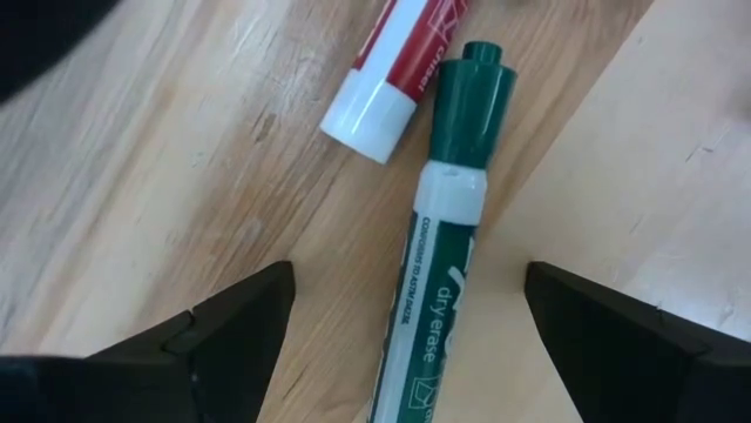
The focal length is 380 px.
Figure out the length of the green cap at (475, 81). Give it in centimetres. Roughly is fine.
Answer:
3 cm
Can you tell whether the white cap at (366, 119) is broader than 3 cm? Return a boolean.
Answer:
False
